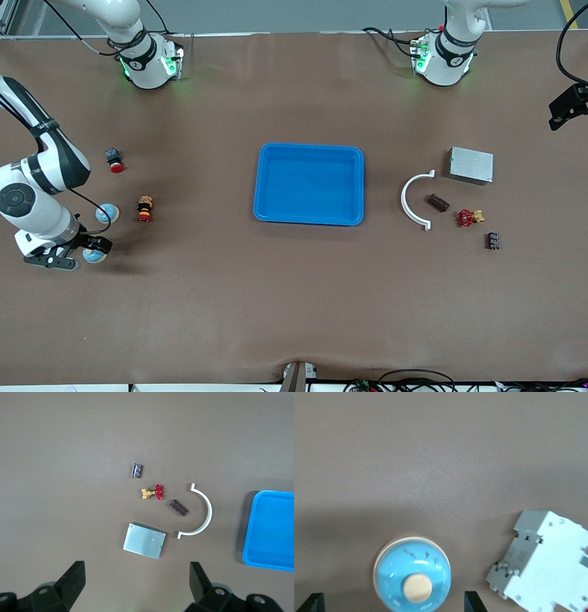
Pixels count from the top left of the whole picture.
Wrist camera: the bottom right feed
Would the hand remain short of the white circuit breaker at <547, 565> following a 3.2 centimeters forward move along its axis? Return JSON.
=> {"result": false}
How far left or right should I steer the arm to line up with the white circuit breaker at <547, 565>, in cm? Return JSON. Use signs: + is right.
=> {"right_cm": 11.6}
